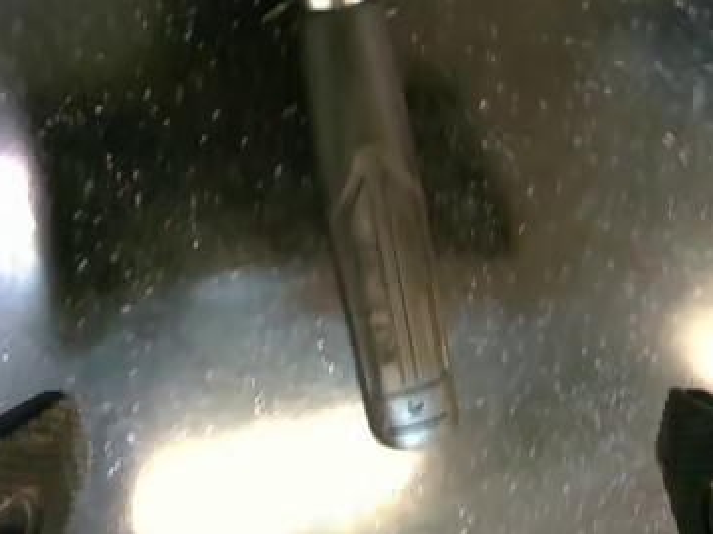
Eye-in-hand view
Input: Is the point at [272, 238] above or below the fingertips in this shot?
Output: In the shot, the point at [272, 238] is above the fingertips.
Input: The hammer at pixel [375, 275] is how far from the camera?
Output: Measured from the camera, the hammer at pixel [375, 275] is 99 millimetres away.
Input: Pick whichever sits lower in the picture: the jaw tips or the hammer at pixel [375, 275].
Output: In the picture, the jaw tips appear lower than the hammer at pixel [375, 275].
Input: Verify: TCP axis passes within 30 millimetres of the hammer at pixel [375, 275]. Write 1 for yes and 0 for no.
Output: 1
